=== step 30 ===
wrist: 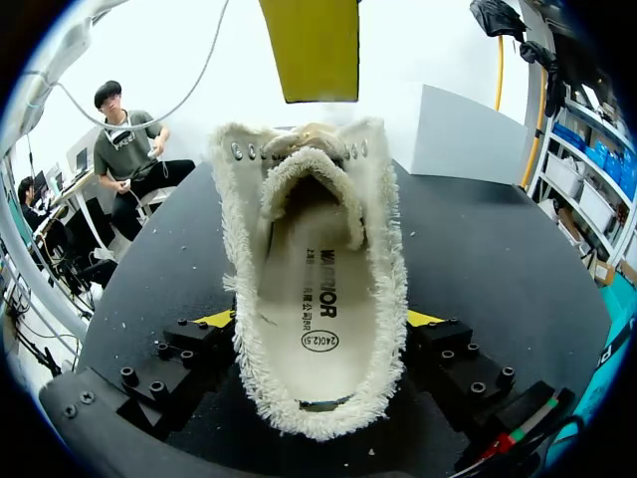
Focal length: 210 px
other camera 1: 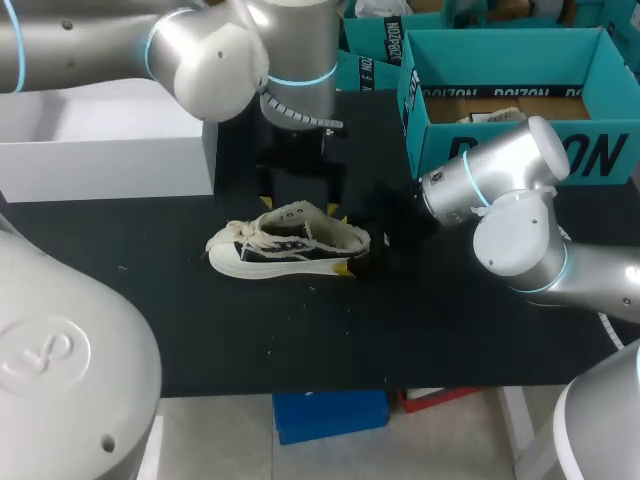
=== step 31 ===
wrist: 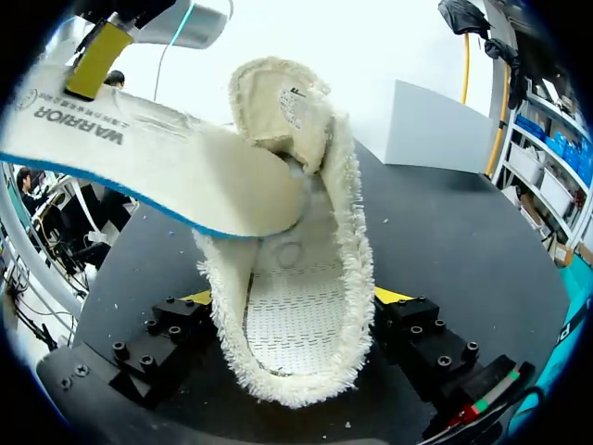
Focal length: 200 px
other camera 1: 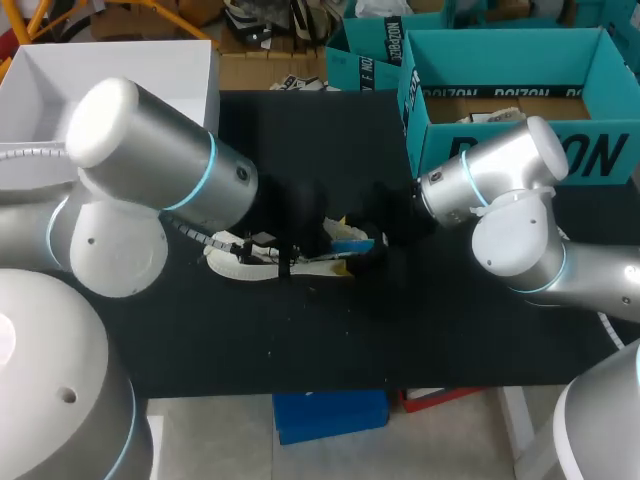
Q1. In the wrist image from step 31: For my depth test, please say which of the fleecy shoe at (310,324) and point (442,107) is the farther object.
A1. Point (442,107) is the farther one.

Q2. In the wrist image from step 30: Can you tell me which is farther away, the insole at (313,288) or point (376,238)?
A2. the insole at (313,288)

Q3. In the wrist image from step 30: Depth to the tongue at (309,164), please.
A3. 10.2 cm or so.

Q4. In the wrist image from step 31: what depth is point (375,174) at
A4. 25.9 cm or so.

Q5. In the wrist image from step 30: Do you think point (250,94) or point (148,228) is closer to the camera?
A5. Point (148,228), it seems.

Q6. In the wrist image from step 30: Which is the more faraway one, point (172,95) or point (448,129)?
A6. Probably point (172,95).

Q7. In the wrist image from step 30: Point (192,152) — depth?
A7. I'd say 133.6 cm.

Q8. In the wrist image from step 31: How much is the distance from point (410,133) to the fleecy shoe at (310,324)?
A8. Looks like 30.6 cm.

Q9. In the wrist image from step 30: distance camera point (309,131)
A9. Around 14.9 cm.

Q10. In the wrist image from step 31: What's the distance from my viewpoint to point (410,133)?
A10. 25.3 cm from the camera.

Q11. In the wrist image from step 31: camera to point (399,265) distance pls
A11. It's roughly 14.0 cm from the lens.

